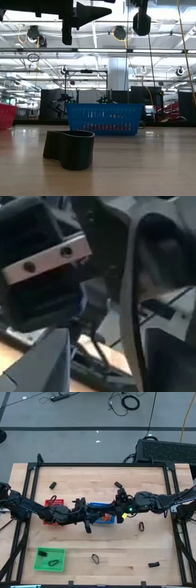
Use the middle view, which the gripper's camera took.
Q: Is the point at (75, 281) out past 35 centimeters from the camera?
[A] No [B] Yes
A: A
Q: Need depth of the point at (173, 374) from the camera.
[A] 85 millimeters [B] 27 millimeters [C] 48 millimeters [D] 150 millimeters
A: A
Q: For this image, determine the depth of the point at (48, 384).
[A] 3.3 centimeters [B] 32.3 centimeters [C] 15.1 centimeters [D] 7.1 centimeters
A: D
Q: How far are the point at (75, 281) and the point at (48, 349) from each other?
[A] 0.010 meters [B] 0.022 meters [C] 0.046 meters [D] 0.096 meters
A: D
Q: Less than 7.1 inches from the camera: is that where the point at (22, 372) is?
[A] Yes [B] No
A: A
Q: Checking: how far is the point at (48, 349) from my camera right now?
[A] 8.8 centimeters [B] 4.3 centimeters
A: A
